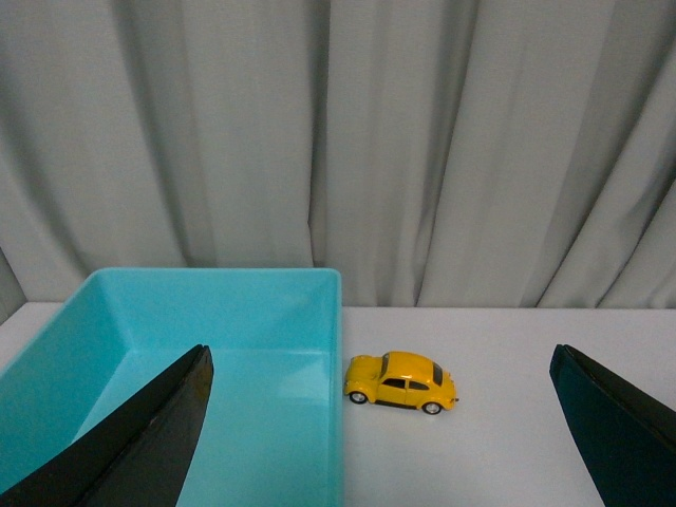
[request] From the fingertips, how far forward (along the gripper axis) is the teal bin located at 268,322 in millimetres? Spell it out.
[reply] two hundred seventy-two millimetres
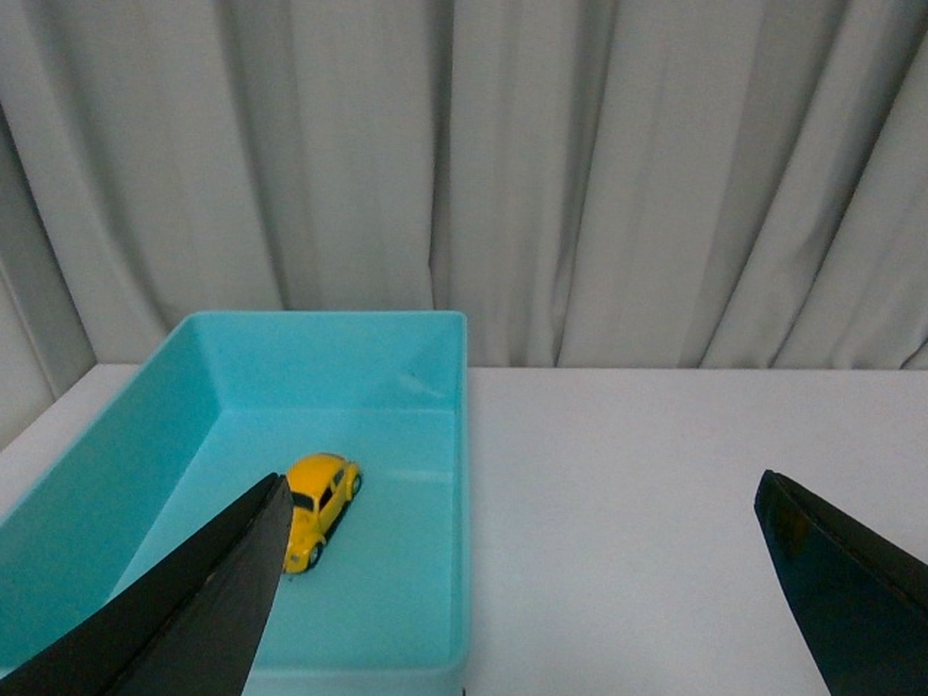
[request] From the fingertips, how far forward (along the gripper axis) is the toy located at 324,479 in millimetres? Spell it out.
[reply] two hundred seventeen millimetres
